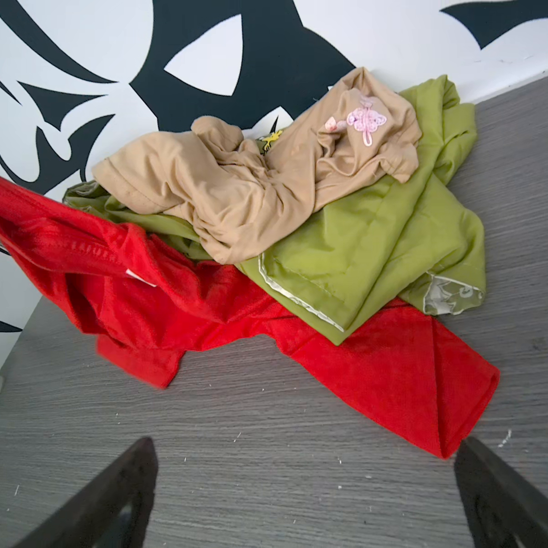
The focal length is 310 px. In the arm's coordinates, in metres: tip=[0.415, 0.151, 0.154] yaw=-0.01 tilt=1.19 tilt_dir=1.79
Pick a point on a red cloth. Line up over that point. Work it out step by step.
Red cloth: pixel (406, 373)
Spot straight below the gripper: (415, 491)
Error right in the image ≈ 0.010 m (measured parallel to the ground, though from here the point appears left of the landing spot)
Error up in the image ≈ 0.063 m
Image right, in the arm's axes = (cos(yaw), sin(yaw)) = (cos(-0.01), sin(-0.01)) = (1.000, -0.010)
Image up, in the arm's axes = (-sin(yaw), cos(yaw)) = (0.010, 1.000)
Move = error right · image right + error up · image up = 0.010 · (1.000, -0.010) + 0.063 · (0.010, 1.000) = (0.011, 0.063) m
New position = tip + move = (0.415, 0.151) + (0.011, 0.063) = (0.426, 0.214) m
Distance to move = √(0.011² + 0.063²) = 0.064 m
Lined up already (within 0.02 m)? 0.064 ≥ 0.02, so no
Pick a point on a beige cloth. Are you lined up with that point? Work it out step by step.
Beige cloth: pixel (198, 176)
Spot straight below the gripper: (415, 491)
Error right in the image ≈ -0.114 m
Error up in the image ≈ 0.217 m
Image right, in the arm's axes = (cos(yaw), sin(yaw)) = (cos(-0.01), sin(-0.01)) = (1.000, -0.010)
Image up, in the arm's axes = (-sin(yaw), cos(yaw)) = (0.010, 1.000)
Move = error right · image right + error up · image up = -0.114 · (1.000, -0.010) + 0.217 · (0.010, 1.000) = (-0.112, 0.218) m
New position = tip + move = (0.415, 0.151) + (-0.112, 0.218) = (0.303, 0.369) m
Distance to move = √((-0.112)² + 0.218²) = 0.245 m
Lined up (within 0.02 m)? 0.245 ≥ 0.02, so no
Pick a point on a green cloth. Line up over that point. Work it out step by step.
Green cloth: pixel (393, 240)
Spot straight below the gripper: (415, 491)
Error right in the image ≈ 0.027 m (measured parallel to the ground, though from here the point appears left of the landing spot)
Error up in the image ≈ 0.146 m
Image right, in the arm's axes = (cos(yaw), sin(yaw)) = (cos(-0.01), sin(-0.01)) = (1.000, -0.010)
Image up, in the arm's axes = (-sin(yaw), cos(yaw)) = (0.010, 1.000)
Move = error right · image right + error up · image up = 0.027 · (1.000, -0.010) + 0.146 · (0.010, 1.000) = (0.028, 0.146) m
New position = tip + move = (0.415, 0.151) + (0.028, 0.146) = (0.443, 0.297) m
Distance to move = √(0.028² + 0.146²) = 0.149 m
Lined up already (within 0.02 m)? 0.149 ≥ 0.02, so no
